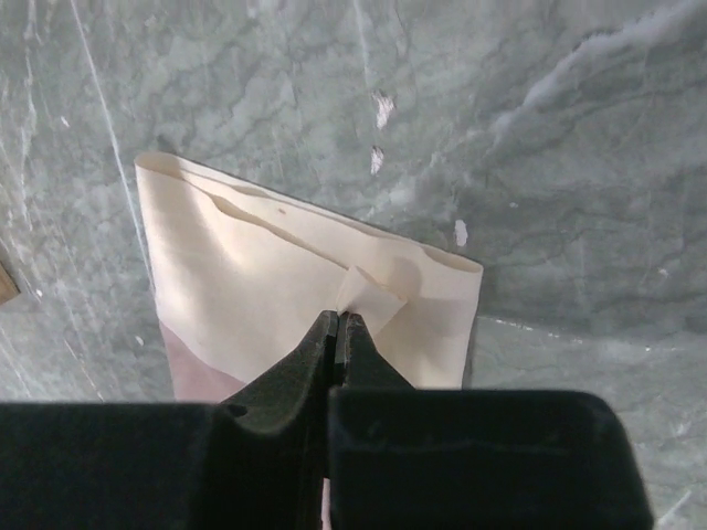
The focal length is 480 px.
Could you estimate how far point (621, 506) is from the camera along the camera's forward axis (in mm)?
29

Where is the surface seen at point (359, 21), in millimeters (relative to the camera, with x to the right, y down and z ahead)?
(2, -62, 121)

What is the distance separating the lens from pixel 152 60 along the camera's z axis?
16.7 cm

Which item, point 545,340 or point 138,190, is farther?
point 138,190

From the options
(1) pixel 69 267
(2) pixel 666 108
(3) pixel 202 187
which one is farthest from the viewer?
(1) pixel 69 267

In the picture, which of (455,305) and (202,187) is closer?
(455,305)

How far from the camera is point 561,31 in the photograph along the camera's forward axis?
98 mm

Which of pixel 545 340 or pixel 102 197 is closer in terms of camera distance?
pixel 545 340

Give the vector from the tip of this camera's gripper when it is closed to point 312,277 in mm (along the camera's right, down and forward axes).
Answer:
(-12, -13, 25)

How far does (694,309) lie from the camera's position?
11.1 centimetres

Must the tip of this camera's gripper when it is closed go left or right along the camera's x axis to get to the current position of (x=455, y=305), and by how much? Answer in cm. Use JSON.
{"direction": "right", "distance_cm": 3.4}

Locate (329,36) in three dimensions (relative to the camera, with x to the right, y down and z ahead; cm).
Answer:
(-0.6, -6.1, 12.7)

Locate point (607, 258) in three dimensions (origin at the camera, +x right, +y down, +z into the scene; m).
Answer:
(0.062, -0.002, 0.116)

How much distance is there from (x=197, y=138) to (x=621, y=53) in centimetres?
13.7

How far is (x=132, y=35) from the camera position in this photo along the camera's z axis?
0.548 feet

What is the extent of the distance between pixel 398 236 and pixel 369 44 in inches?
2.16

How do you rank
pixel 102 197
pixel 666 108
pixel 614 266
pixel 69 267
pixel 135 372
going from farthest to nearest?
pixel 135 372, pixel 69 267, pixel 102 197, pixel 614 266, pixel 666 108

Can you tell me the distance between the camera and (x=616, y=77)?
3.82 inches

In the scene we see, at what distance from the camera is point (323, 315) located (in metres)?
0.144

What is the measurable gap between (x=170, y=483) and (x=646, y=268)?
4.57 inches

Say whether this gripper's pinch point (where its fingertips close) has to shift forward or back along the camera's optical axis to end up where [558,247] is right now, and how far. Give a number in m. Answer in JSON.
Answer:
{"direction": "back", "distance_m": 0.028}

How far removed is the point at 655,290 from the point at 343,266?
0.092 meters

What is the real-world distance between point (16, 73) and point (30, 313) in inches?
8.79

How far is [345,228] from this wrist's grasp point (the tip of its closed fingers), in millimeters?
30

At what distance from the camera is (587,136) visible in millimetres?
105

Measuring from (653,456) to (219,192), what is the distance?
0.545ft

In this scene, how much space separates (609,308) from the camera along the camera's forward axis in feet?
0.400
